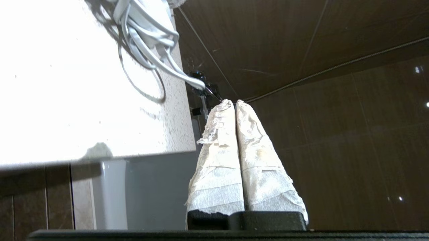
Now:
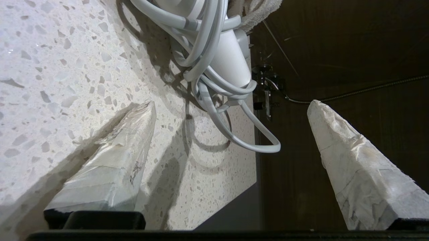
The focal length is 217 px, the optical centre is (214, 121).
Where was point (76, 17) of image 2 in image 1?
out of view
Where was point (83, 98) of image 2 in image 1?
out of view
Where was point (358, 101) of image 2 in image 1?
[282, 106]
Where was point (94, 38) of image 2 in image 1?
out of view
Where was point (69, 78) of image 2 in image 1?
out of view
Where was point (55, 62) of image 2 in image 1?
out of view
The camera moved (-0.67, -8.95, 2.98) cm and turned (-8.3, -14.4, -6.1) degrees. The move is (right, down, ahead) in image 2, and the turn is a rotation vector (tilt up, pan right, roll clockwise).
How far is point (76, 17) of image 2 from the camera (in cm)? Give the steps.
In image 1: out of view, so can't triangulate
Depth ≈ 9.8 cm
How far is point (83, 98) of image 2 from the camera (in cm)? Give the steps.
In image 1: out of view, so can't triangulate
Depth ≈ 9.9 cm
